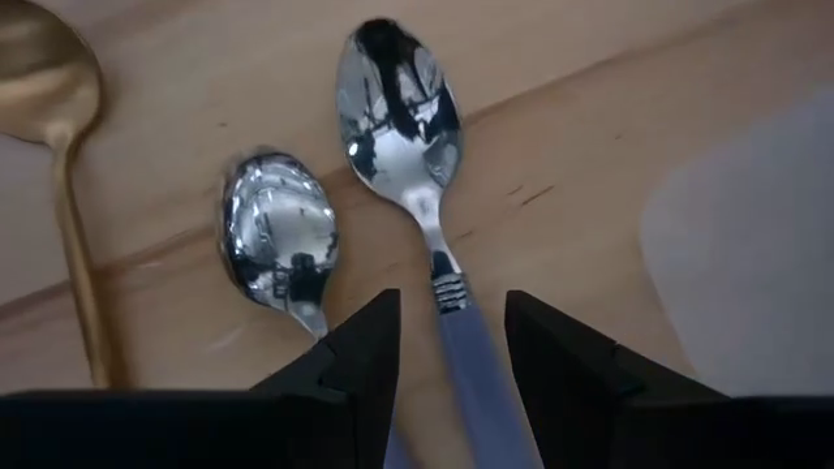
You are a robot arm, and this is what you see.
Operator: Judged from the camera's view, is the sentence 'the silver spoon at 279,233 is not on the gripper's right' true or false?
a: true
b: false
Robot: a: true
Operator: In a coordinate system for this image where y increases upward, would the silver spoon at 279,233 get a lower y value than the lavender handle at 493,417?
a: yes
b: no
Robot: b: no
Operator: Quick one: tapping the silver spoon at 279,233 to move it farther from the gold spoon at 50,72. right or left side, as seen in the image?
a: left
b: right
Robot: a: left
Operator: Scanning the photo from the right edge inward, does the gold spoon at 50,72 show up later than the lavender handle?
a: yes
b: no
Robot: a: yes
